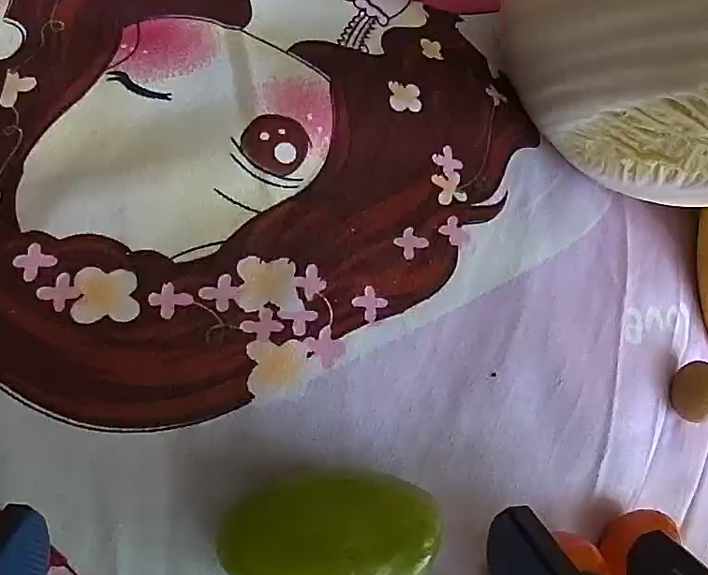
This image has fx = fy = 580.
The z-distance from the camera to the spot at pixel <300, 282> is 15.4 cm.
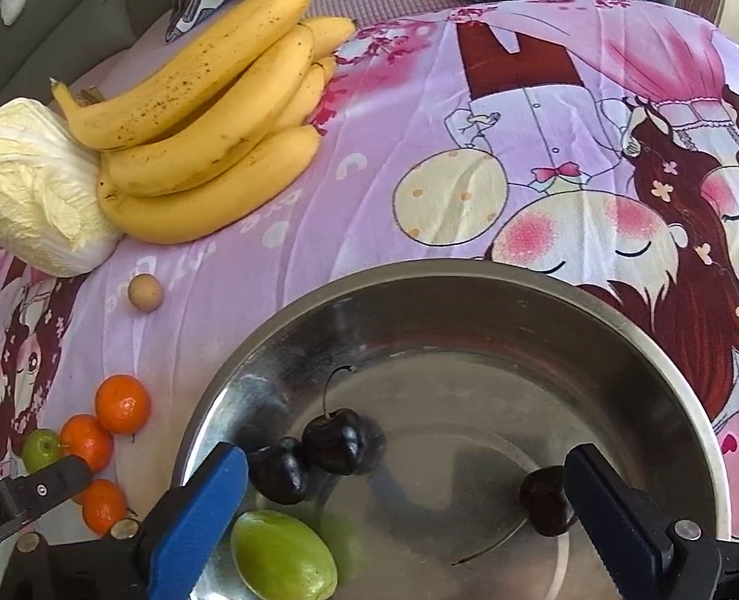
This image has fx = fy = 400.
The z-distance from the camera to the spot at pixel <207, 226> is 24.1 cm.
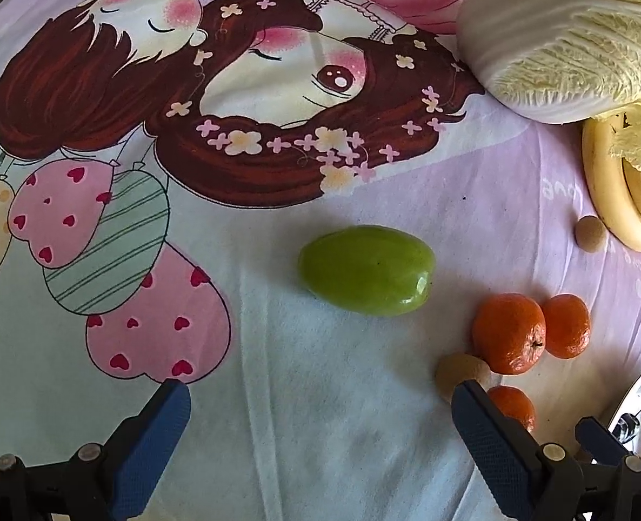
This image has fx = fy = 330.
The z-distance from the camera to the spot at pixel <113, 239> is 12.7 cm.
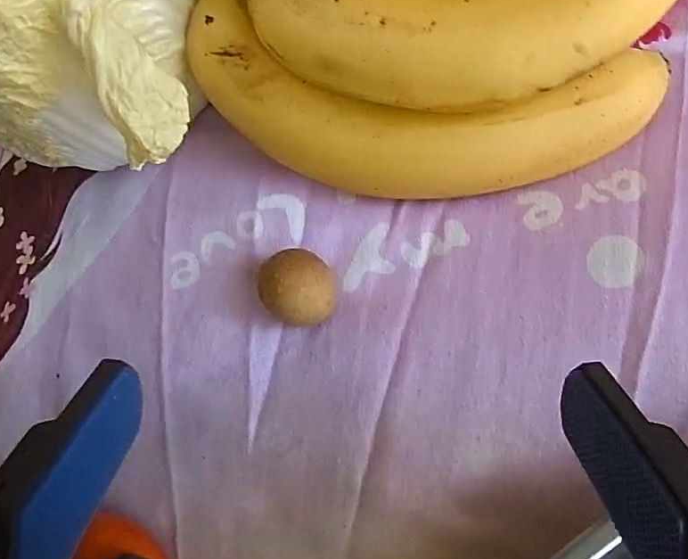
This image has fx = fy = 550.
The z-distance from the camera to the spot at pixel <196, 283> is 19.5 cm.
